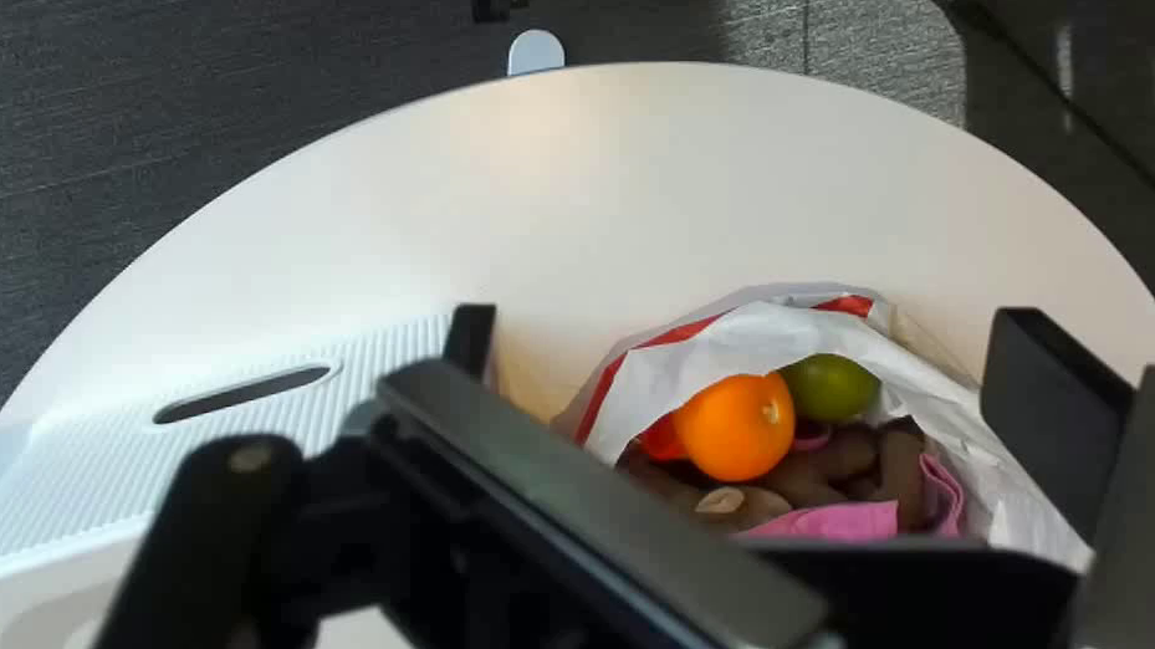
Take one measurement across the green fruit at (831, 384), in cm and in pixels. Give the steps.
Actual size ≈ 4.5 cm
Endpoints: (820, 354), (845, 419)
Size in pixels = √((845 - 820)² + (419 - 354)²) = 70 px
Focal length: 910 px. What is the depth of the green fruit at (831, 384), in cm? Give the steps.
Distance from the camera = focal length × actual size / size in pixels = 910 × 4.5 / 70 = 58.5 cm
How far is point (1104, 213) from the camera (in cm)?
151.1
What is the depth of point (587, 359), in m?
0.604
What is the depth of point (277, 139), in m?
1.326
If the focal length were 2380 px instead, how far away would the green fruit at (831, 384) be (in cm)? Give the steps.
Distance from the camera = focal length × actual size / size in pixels = 2380 × 4.5 / 70 = 153.0 cm
